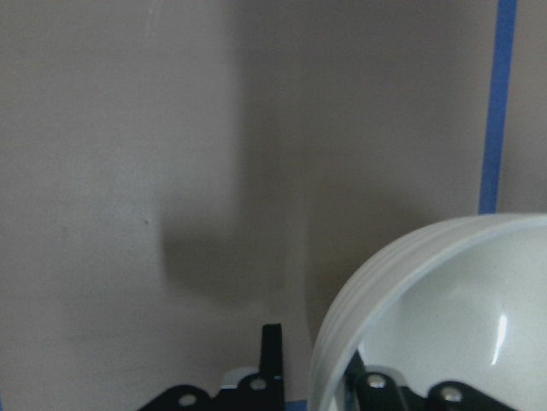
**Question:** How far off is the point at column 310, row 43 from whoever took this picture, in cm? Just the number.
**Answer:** 16.8

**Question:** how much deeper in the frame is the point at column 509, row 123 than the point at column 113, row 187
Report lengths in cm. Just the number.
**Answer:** 2.6

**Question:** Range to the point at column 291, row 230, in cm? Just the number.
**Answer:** 18.3

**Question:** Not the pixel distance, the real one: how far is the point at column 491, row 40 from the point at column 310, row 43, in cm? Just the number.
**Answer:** 8.6

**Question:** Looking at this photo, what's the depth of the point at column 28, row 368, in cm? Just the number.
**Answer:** 17.5

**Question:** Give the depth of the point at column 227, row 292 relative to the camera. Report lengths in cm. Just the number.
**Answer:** 18.4

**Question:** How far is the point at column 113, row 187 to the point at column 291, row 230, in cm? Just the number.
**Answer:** 7.9

